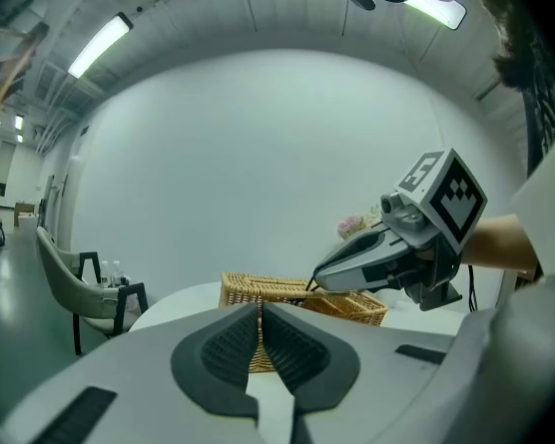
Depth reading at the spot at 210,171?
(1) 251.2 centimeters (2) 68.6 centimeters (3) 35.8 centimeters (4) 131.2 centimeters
2

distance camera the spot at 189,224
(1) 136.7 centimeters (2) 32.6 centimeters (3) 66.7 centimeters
3

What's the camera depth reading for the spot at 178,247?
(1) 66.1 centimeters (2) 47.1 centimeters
1

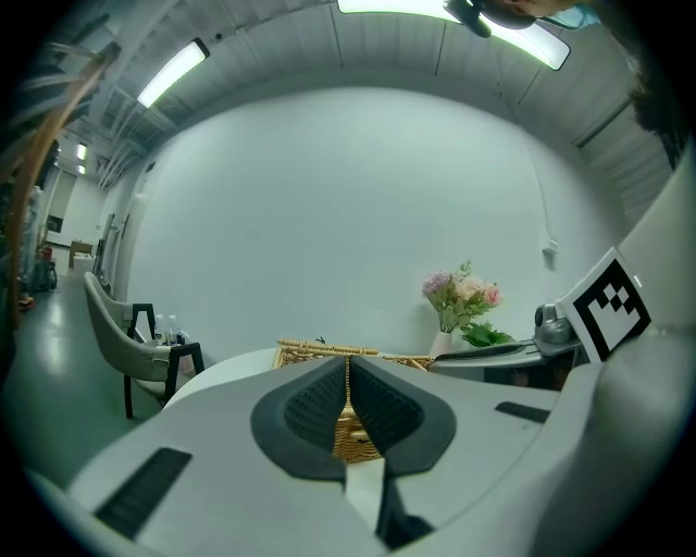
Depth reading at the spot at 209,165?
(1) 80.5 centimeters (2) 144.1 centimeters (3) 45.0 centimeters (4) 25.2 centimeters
1

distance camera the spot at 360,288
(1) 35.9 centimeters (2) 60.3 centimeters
2

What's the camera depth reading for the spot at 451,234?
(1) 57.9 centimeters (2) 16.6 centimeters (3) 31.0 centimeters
1

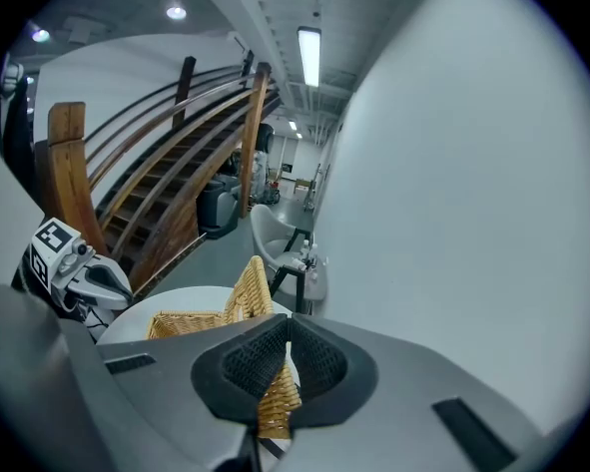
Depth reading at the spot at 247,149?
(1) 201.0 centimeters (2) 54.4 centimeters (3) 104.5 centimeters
1

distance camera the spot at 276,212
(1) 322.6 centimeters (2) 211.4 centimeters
1

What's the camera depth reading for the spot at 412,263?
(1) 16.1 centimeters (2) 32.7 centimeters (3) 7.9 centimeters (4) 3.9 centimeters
2

